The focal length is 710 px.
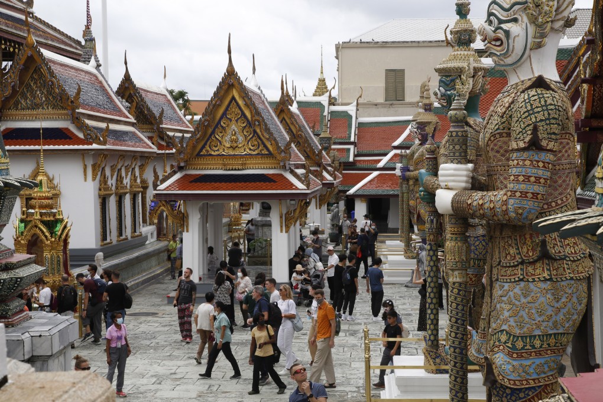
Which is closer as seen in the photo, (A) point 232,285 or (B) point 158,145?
(A) point 232,285

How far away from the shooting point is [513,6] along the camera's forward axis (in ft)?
17.9

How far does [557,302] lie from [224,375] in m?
6.97

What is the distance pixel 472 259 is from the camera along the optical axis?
618 centimetres

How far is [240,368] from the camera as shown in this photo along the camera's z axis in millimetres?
11469

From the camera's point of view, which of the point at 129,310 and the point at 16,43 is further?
the point at 16,43

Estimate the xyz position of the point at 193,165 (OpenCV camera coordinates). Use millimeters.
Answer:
(-2570, -838, 16844)

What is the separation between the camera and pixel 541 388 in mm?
5145

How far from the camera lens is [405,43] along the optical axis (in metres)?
52.3

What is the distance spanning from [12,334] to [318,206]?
19.9 m

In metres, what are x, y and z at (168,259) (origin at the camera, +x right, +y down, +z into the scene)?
(-4.44, 1.95, 23.66)

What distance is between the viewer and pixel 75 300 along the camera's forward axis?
12.6m

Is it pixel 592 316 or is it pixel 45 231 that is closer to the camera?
pixel 592 316

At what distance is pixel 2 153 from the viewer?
21.7 ft

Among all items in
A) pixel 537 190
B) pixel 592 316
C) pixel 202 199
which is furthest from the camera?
pixel 202 199

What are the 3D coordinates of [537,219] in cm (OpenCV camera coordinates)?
(172, 13, 515)

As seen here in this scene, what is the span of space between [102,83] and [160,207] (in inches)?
177

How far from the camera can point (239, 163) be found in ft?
54.6

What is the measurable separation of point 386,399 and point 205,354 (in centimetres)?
534

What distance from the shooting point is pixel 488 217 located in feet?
16.8

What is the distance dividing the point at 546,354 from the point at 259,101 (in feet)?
55.6

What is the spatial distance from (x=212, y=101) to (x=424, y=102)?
16.2 feet

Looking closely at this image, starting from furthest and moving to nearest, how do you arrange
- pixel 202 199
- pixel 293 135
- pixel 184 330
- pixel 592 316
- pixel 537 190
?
pixel 293 135
pixel 202 199
pixel 184 330
pixel 592 316
pixel 537 190
